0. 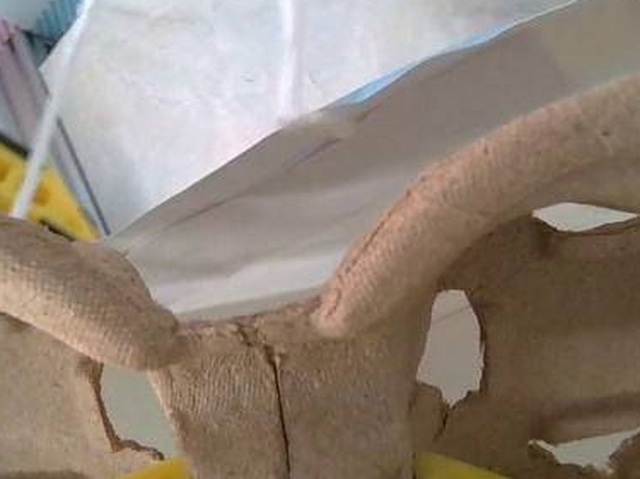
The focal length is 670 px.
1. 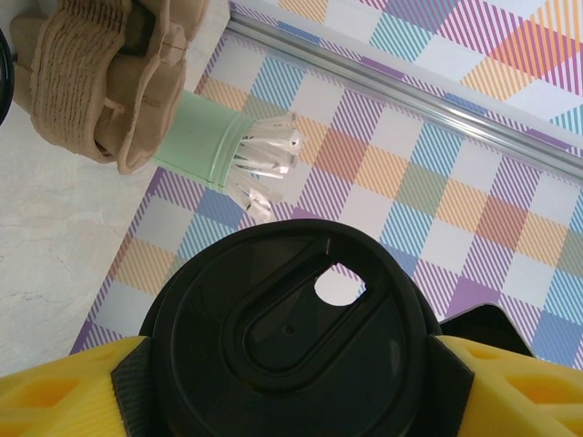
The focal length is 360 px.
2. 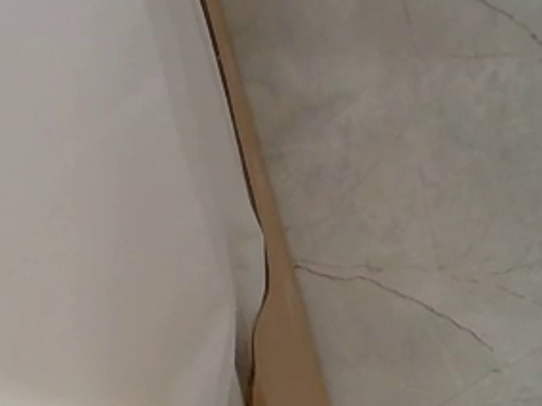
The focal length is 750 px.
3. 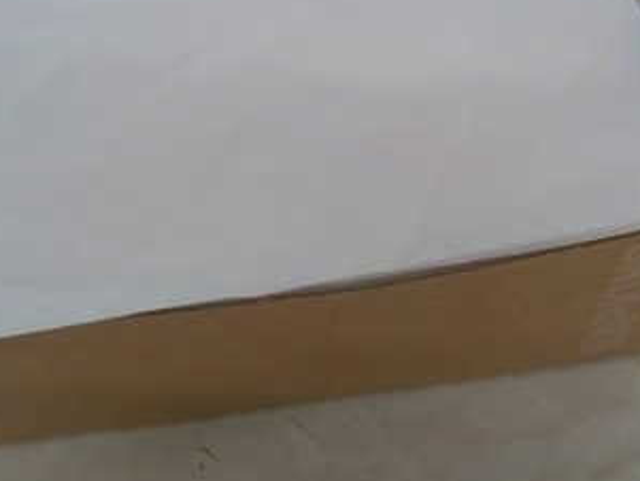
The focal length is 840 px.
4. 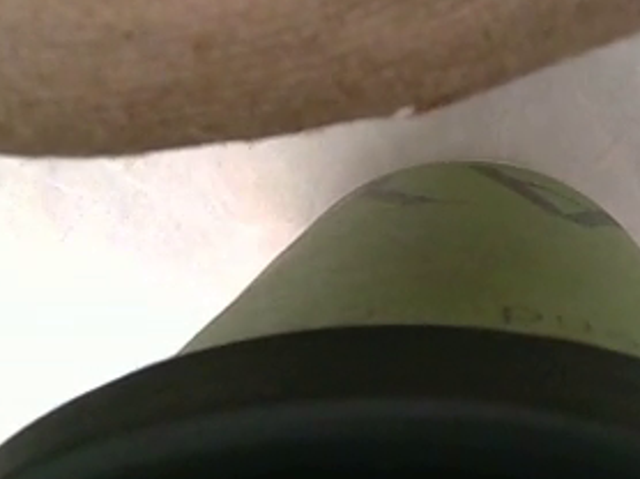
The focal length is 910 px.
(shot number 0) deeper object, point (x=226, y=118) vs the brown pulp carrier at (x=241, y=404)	Point (x=226, y=118)
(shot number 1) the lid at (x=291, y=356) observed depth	93 millimeters
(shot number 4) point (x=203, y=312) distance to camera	168 millimeters
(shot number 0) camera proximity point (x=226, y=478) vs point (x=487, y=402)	Point (x=226, y=478)
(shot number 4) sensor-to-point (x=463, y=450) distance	47 millimeters
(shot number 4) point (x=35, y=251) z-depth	170 millimeters
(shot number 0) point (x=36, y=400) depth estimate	102 millimeters
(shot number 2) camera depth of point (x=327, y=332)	158 millimeters
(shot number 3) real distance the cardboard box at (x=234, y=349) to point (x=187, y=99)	55 millimeters
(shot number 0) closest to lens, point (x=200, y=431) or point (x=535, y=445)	Point (x=200, y=431)
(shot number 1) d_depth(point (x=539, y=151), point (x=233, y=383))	632 millimeters
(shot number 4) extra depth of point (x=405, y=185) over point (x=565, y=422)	86 millimeters
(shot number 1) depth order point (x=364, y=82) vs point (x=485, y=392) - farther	Point (x=364, y=82)
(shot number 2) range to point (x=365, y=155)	149 millimeters
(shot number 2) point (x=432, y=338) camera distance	154 millimeters
